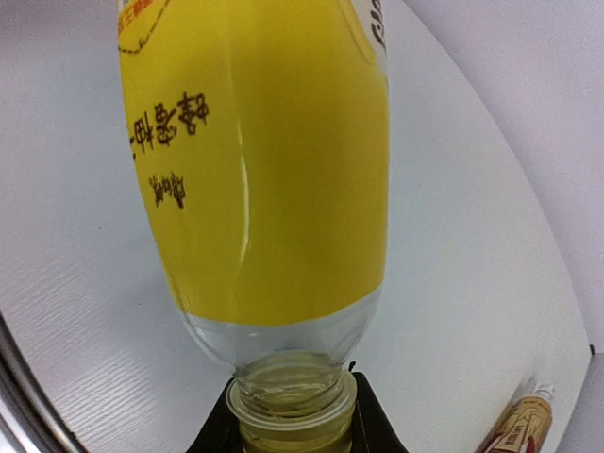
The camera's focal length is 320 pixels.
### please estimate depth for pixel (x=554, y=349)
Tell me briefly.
Close to 16.1 in.

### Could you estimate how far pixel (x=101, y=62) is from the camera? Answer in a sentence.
I'd estimate 9.5 in.

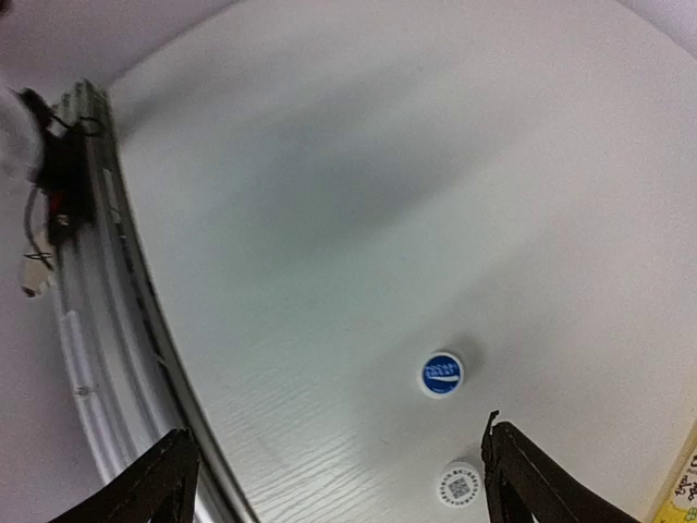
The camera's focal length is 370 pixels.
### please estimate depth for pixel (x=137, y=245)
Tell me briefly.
Close to 13.0 in.

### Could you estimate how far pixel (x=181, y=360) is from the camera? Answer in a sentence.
I'd estimate 10.9 in.

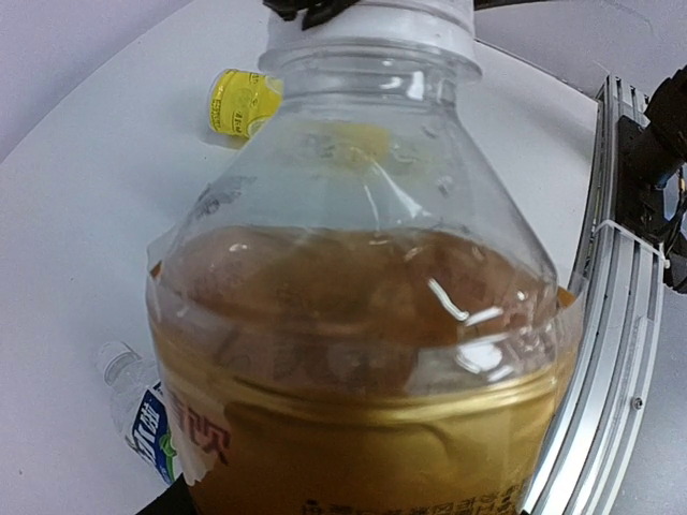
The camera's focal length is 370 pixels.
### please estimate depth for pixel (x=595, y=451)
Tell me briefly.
Close to 8.3 in.

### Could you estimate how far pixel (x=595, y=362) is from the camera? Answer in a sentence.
I'd estimate 9.7 in.

